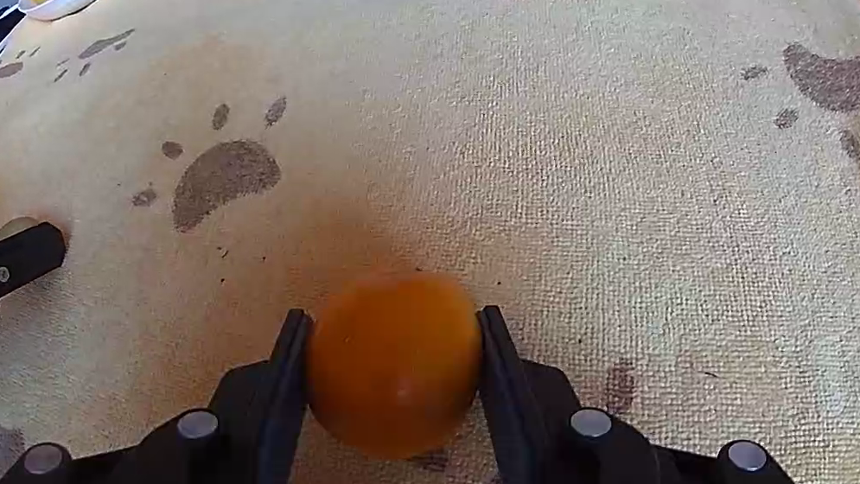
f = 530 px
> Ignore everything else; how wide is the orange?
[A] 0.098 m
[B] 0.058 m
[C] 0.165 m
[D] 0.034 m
D
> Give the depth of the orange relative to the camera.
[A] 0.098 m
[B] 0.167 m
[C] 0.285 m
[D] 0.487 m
A
